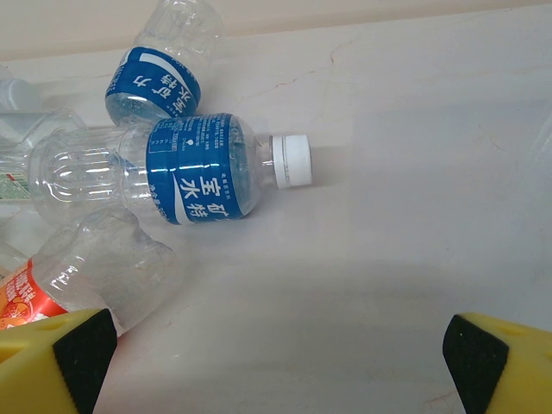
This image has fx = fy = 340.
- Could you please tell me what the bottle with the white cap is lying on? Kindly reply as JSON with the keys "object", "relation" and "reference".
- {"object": "bottle with the white cap", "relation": "on", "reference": "pale, smooth surface"}
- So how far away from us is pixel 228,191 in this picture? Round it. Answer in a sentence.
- Pixel 228,191 has a depth from the camera of 0.18 meters.
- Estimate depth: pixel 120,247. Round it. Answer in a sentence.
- Pixel 120,247 sits 0.16 meters from the camera.
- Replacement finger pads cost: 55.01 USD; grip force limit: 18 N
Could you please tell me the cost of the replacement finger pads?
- 55.01 USD
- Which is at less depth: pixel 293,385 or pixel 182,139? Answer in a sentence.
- The nearer to the camera, of pixel 293,385 and pixel 182,139, is pixel 293,385.
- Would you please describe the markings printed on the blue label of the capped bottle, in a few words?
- White Chinese characters and a curved white shape
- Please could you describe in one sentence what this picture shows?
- Several clear plastic bottles, some with blue labels and one with a red label, lie on a pale surface, with two yellow and black gripper fingers at the bottom corners.
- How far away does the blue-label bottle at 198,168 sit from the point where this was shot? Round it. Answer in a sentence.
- The blue-label bottle at 198,168 has a depth from the camera of 0.18 meters.
